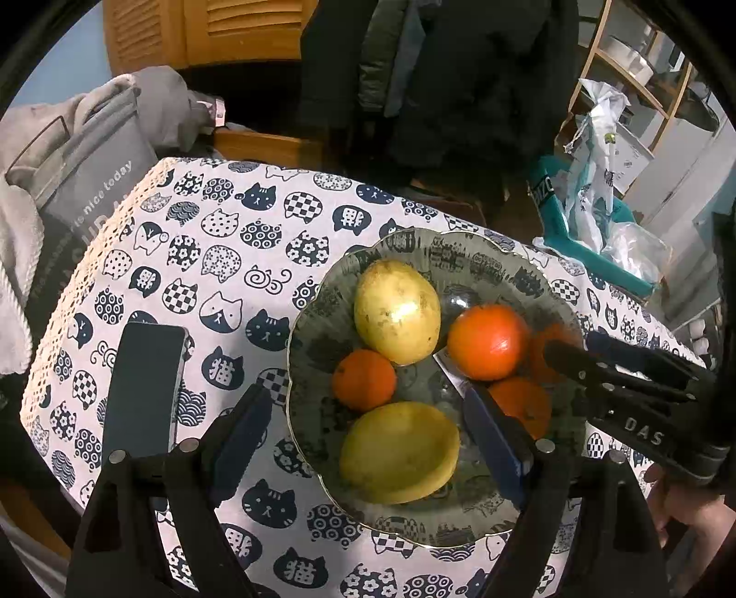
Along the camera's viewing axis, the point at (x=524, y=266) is 0.276 meters out.
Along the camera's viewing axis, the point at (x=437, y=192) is 0.695 meters out.
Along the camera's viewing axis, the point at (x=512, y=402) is 0.172 meters out.
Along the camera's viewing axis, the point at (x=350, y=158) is 0.675 meters out.
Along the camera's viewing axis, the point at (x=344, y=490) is 0.145 meters out.
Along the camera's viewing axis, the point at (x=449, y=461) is 0.147 meters out.
